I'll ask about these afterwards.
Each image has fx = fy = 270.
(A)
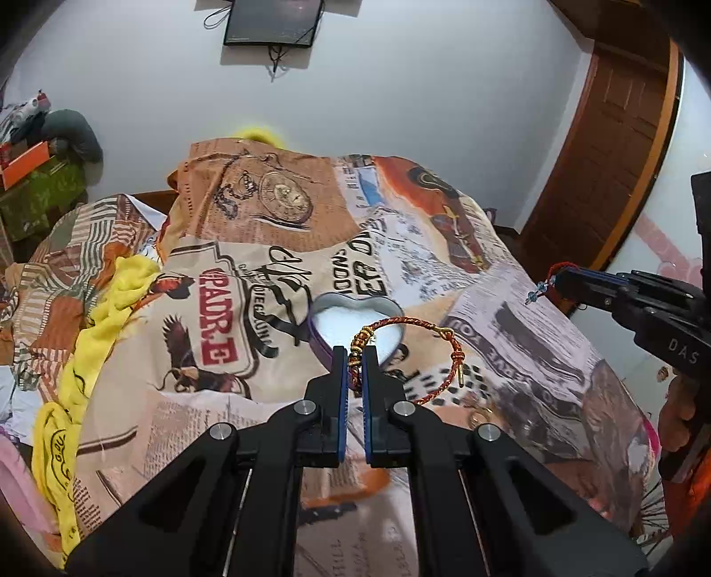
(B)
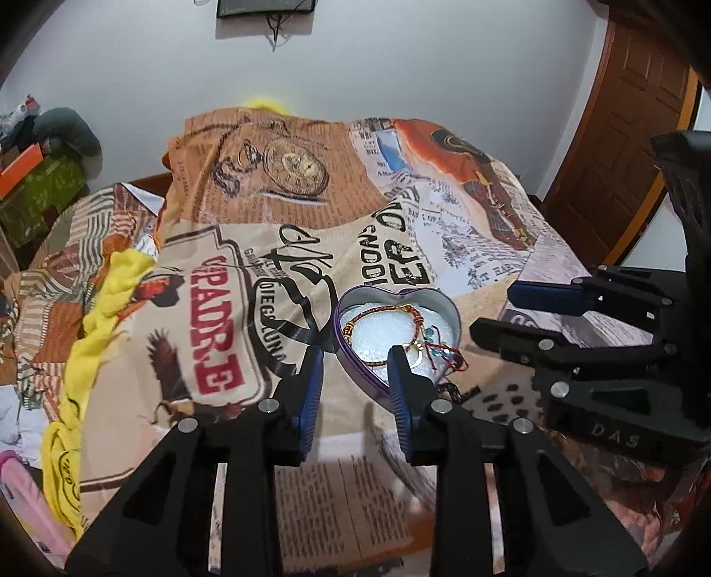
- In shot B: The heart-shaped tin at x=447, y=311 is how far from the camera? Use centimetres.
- Roughly 22.0 centimeters.
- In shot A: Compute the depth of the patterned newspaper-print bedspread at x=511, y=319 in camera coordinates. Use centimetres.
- Roughly 33.3 centimeters.
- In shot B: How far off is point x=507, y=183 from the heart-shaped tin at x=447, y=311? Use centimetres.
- Roughly 49.0 centimeters.
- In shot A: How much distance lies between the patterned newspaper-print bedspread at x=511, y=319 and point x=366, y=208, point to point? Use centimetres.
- Roughly 42.7 centimeters.
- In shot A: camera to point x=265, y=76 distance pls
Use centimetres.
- Roughly 91.9 centimeters.
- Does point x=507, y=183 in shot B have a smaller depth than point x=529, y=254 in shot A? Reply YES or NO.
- YES.
